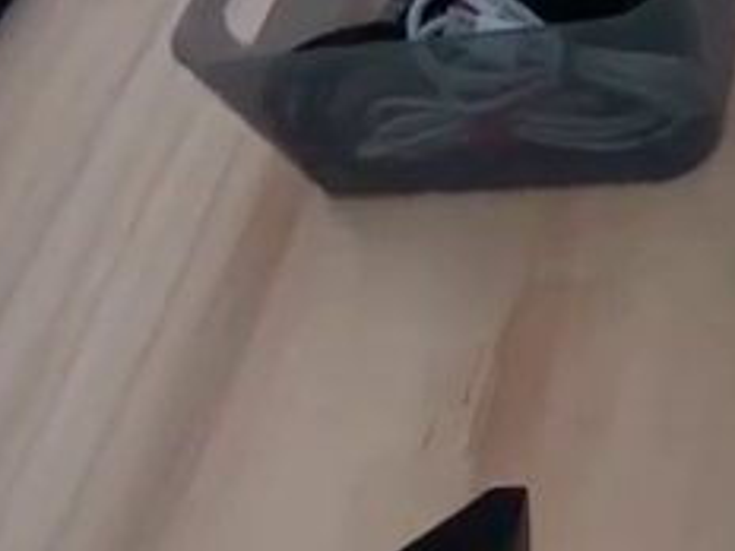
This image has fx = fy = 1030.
1. Please tell me whether the spot at 26,476 or the spot at 182,169 is farther from the camera.
The spot at 182,169.
2. In the actual world, the spot at 182,169 is how far from the spot at 619,163?
228mm.
3. Which is the closer of the two, the spot at 619,163 or the spot at 71,277?
The spot at 619,163.
4. How far away does the spot at 182,277 sit from the point where this was shot?
471mm.
5. What depth would a depth sensor at the camera report for the spot at 384,235?
424mm.
6. What's the camera's distance to the spot at 365,99?
391mm.
7. Between the spot at 182,277 and the spot at 26,476, how far is it?
100mm.
